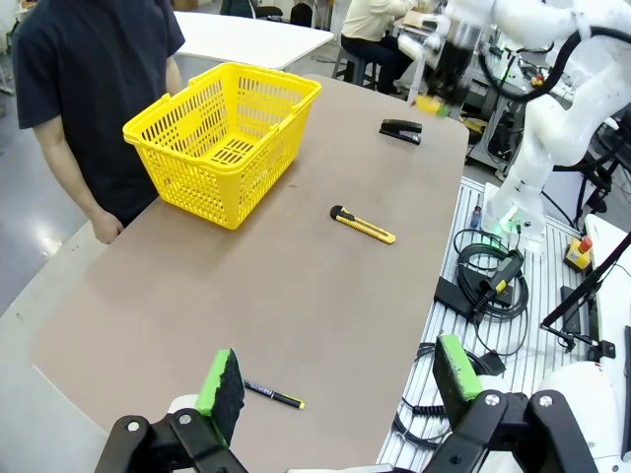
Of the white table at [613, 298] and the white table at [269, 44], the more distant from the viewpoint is the white table at [269, 44].
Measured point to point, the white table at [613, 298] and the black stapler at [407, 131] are 31.2 inches apart.
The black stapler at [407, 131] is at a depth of 37.0 inches.
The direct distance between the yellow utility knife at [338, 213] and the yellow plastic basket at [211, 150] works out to 13.6 inches.
